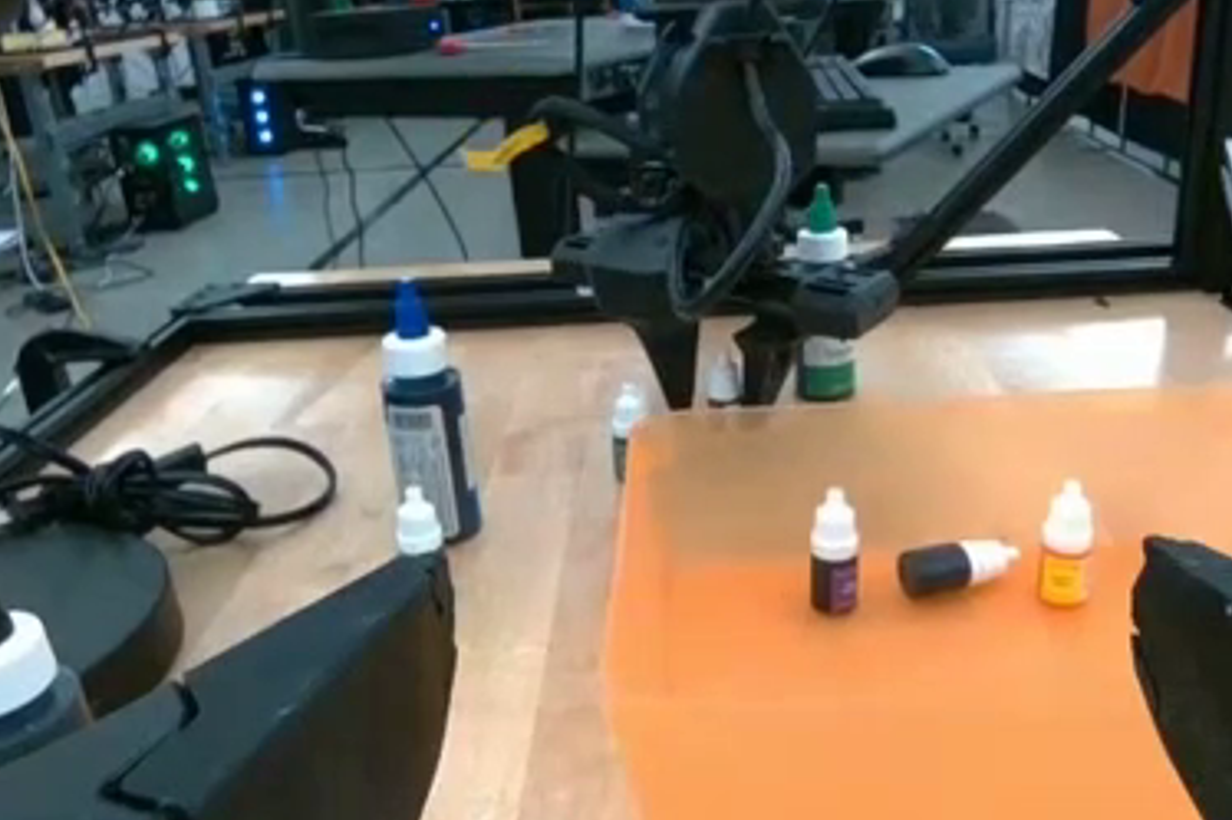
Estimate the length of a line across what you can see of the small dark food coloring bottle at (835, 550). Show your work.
True size ~ 4.8 cm
Endpoints: (835, 489), (835, 614)
Size in the image = 614 - 489 = 125 px
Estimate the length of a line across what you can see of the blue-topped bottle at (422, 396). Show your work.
True size ~ 11.0 cm
Endpoints: (406, 281), (441, 528)
Size in the image = sqrt((441 - 406)**2 + (528 - 281)**2) = 249 px
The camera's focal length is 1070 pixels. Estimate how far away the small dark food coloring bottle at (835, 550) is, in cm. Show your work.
Distance from the camera = focal length * true size / size in the image = 1070 * 4.8 / 125 = 41.1 cm
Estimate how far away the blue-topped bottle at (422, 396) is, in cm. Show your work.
Distance from the camera = focal length * true size / size in the image = 1070 * 11.0 / 249 = 47.3 cm
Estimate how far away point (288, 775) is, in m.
0.07
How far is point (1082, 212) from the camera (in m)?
3.17
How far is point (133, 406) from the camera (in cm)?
64.0
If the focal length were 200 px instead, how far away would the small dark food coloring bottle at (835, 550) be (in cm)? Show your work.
Distance from the camera = focal length * true size / size in the image = 200 * 4.8 / 125 = 7.7 cm
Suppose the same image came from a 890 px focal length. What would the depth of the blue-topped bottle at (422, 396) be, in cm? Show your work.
Distance from the camera = focal length * true size / size in the image = 890 * 11.0 / 249 = 39.3 cm
